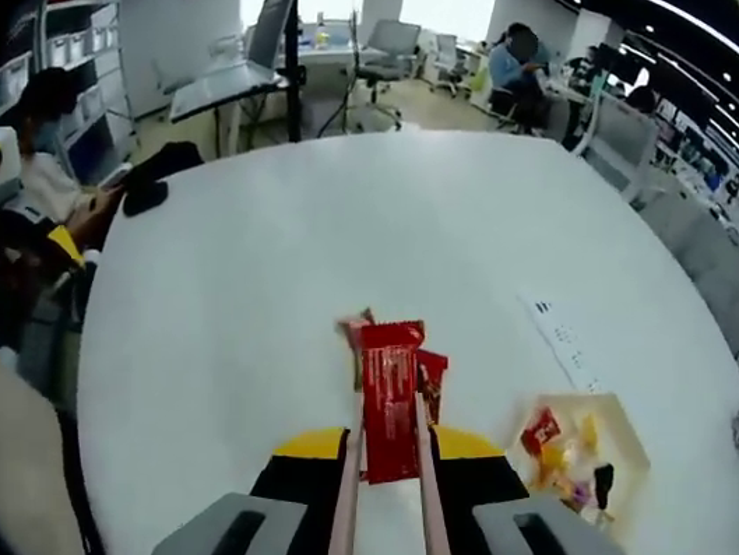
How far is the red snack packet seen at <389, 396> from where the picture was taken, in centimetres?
about 13.7 centimetres
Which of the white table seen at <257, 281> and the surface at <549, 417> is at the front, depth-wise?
the surface at <549, 417>
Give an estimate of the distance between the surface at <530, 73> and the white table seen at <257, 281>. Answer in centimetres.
about 240.6 centimetres
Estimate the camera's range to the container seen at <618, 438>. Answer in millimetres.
about 201 millimetres
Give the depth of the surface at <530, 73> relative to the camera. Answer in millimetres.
about 1596 millimetres
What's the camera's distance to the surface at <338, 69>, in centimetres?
about 203.8 centimetres
